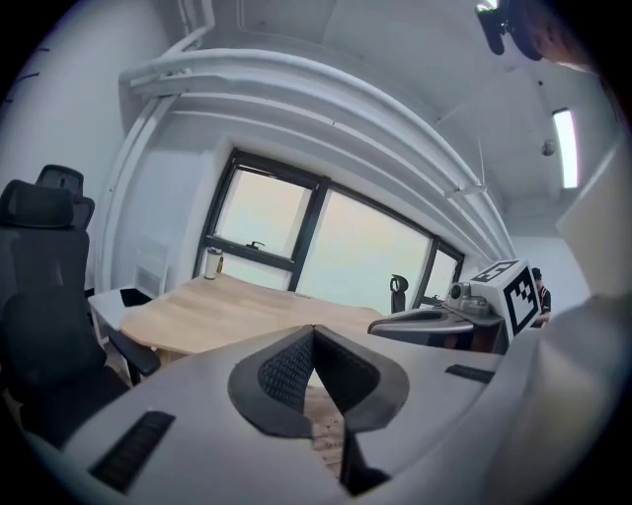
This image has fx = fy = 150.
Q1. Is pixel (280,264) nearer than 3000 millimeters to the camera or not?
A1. yes

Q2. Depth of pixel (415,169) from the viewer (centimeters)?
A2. 99.6 centimeters

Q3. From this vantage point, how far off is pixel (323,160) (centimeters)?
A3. 100.3 centimeters

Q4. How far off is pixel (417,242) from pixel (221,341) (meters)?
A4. 2.050 meters

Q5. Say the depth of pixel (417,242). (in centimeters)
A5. 163.1 centimeters

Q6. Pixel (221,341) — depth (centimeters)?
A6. 37.2 centimeters

